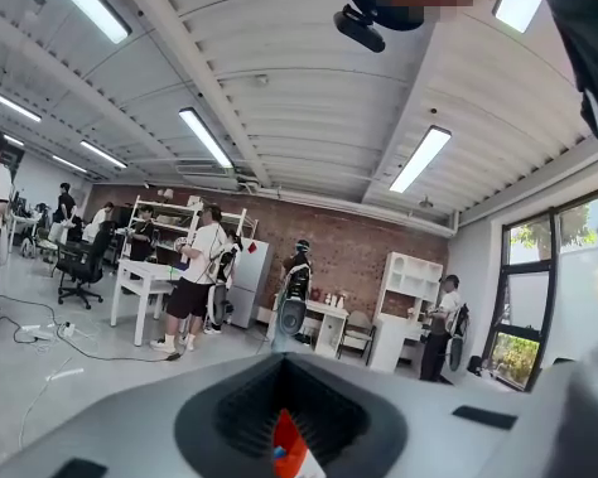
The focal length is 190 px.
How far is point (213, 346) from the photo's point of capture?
6.186ft

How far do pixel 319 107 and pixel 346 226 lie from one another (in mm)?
2113

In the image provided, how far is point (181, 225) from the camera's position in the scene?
3.31 metres

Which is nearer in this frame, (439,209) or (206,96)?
(206,96)

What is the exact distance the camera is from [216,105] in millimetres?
1726

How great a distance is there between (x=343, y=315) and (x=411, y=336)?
111.8 centimetres

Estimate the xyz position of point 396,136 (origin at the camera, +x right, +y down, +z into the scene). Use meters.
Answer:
(0.954, -1.010, 1.683)

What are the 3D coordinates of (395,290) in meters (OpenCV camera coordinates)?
(1.609, 0.822, 2.905)

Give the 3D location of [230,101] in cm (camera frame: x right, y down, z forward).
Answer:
(-74.3, -159.1, 187.1)

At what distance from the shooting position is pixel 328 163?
2758mm

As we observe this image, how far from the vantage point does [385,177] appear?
8.852 ft

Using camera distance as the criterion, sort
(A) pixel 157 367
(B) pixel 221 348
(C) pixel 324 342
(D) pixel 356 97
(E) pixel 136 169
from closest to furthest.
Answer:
(A) pixel 157 367
(D) pixel 356 97
(B) pixel 221 348
(C) pixel 324 342
(E) pixel 136 169

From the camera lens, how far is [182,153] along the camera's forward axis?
3.12 metres

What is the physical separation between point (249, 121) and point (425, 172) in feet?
7.73

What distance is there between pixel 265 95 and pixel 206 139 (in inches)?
35.54

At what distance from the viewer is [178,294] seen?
1.52 metres

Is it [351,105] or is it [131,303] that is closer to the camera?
[351,105]

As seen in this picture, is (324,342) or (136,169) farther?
(136,169)

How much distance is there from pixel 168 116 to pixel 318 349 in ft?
13.58

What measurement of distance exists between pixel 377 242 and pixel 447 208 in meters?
1.37

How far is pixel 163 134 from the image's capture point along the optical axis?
255.0cm

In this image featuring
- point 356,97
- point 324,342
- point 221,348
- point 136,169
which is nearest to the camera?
point 356,97

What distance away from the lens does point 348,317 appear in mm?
2914
